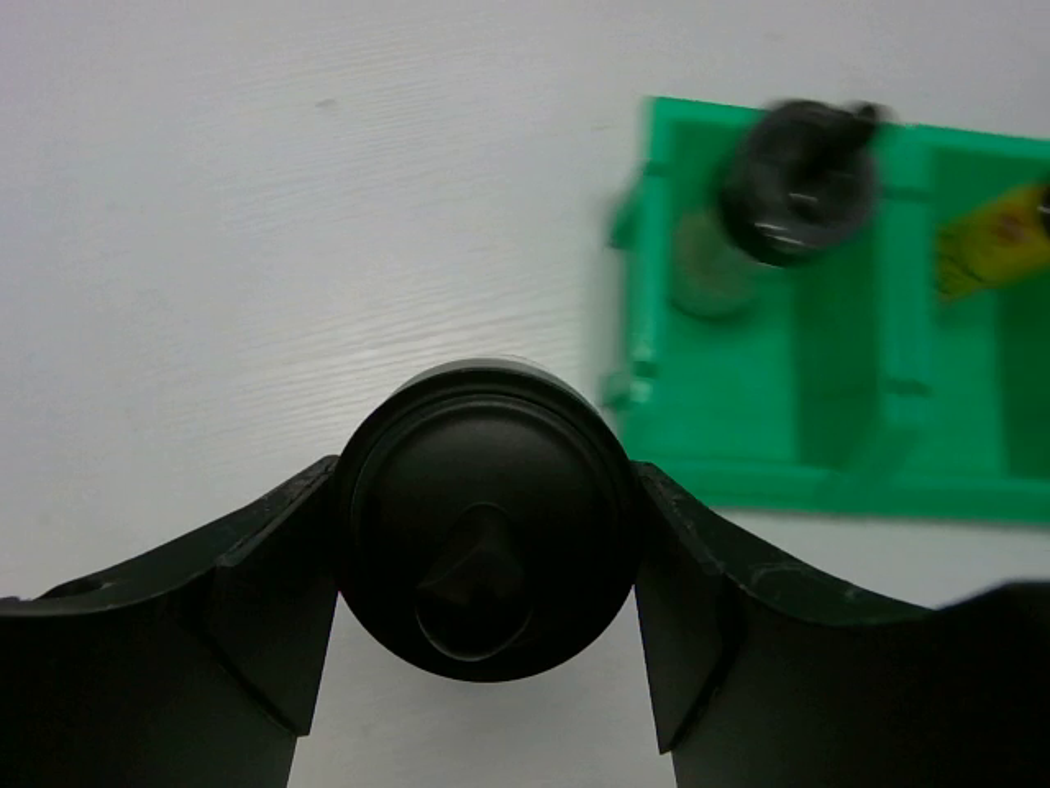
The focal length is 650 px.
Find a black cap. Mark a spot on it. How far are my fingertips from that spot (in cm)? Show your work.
Where the fingertips would meet: pixel (489, 473), depth ≈ 14.9 cm
Black cap: pixel (486, 550), depth ≈ 9.5 cm
Ahead = object depth − fingertip depth = 9.5 − 14.9 = -5.4 cm
Right of the fingertips ≈ 0.1 cm
Down from the fingertips ≈ 0.5 cm
Distance = √(ahead² + right² + down²) = √((-5.4)² + 0.1² + 0.5²) = 5.4 cm
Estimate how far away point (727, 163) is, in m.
0.25
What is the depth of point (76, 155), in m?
0.34
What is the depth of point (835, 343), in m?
0.31
